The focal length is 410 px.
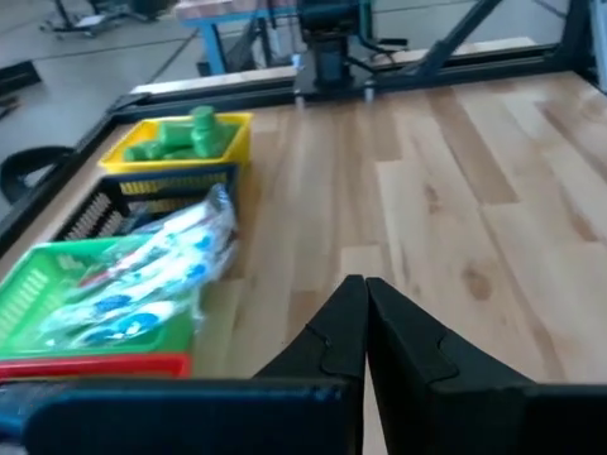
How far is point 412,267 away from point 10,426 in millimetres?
293

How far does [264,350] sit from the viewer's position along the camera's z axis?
0.31 metres

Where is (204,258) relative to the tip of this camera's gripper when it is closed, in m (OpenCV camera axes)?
(-0.082, 0.000, 0.167)

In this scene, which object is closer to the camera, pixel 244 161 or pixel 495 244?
pixel 495 244

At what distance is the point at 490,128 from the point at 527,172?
4.28 inches

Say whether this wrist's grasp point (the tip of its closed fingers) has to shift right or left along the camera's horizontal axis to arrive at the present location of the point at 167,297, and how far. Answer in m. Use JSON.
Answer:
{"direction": "left", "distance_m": 0.102}

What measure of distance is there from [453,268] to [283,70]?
597mm

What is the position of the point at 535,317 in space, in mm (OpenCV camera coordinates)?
(170, 66, 289)

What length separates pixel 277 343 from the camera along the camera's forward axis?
313mm

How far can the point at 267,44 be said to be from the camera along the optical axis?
2216mm

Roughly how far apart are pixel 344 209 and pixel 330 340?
0.36 metres

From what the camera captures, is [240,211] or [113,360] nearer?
[113,360]

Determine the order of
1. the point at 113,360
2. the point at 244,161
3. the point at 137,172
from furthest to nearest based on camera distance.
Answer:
the point at 244,161 > the point at 137,172 > the point at 113,360

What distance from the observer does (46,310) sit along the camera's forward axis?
347mm

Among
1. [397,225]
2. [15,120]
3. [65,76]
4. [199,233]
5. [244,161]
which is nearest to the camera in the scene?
[199,233]

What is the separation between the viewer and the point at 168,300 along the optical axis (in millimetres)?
263

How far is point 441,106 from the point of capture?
0.58 meters

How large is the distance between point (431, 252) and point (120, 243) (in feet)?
0.86

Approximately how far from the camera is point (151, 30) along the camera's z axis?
490.7cm

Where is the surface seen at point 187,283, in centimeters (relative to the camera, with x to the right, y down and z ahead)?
(-7.3, 3.6, 26.5)

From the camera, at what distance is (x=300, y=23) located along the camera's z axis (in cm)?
58.7

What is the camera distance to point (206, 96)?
0.72 meters

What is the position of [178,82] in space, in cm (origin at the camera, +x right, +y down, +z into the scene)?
(-25.0, -29.2, 84.4)

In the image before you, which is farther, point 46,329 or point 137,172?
point 137,172

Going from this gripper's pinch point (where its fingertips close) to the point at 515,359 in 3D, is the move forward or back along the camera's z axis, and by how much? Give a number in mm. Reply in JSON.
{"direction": "forward", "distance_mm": 158}

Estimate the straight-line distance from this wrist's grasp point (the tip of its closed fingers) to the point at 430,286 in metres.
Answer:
0.24

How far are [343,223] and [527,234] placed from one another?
17.0 cm
